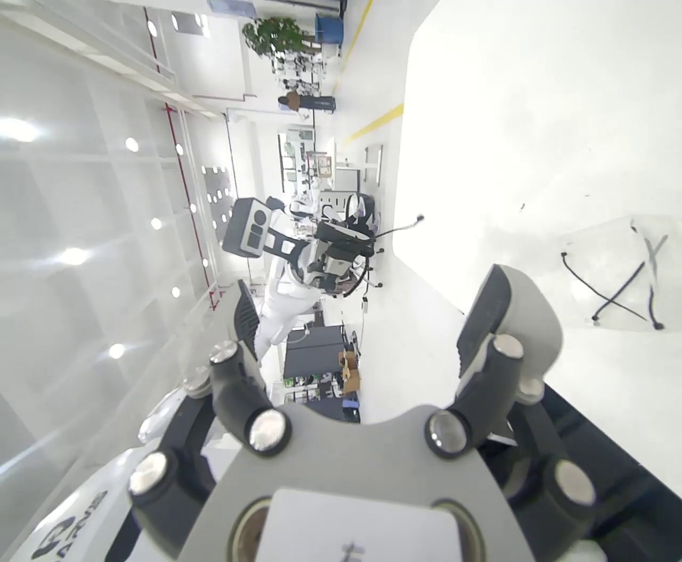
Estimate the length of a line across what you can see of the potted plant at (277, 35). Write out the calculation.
Actual size ~ 107.8 cm
Opposite edges: (245, 39), (305, 33)
Size in the image = sqrt((305 - 245)**2 + (39 - 33)**2) = 60 px
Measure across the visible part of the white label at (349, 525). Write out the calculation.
Actual size ~ 3.6 cm
Opposite edges: (265, 525), (456, 525)
Size in the image = 456 - 265 = 191 px
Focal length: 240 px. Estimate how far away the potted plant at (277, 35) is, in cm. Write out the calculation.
Depth = focal length * actual size / size in the image = 240 * 107.8 / 60 = 431.2 cm
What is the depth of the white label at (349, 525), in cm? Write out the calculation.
Depth = focal length * actual size / size in the image = 240 * 3.6 / 191 = 4.5 cm
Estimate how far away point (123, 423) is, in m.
4.053
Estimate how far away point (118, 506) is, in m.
0.306
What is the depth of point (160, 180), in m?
5.478
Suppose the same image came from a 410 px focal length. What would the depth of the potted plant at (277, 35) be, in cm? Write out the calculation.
Depth = focal length * actual size / size in the image = 410 * 107.8 / 60 = 736.6 cm
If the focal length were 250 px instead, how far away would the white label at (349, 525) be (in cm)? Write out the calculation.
Depth = focal length * actual size / size in the image = 250 * 3.6 / 191 = 4.7 cm
